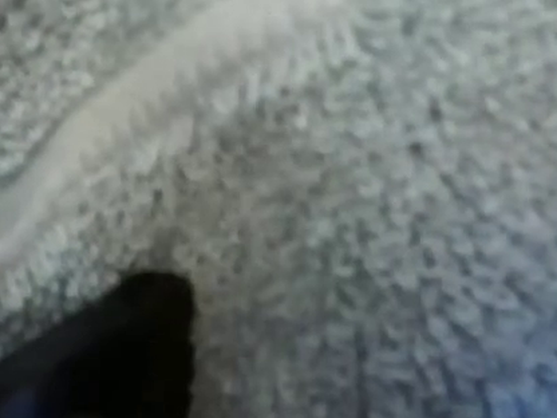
Find the depth of the towel at (388, 141). Give it in centimeters.
Answer: 13.5 cm
What distance is pixel (70, 14) from the camera at, in centimeters?
Answer: 13.0 cm
Report the depth value at pixel (372, 272). Give it in centimeters.
Answer: 14.1 cm
What's the camera's distance to pixel (541, 173), in centimeters?
Answer: 13.8 cm
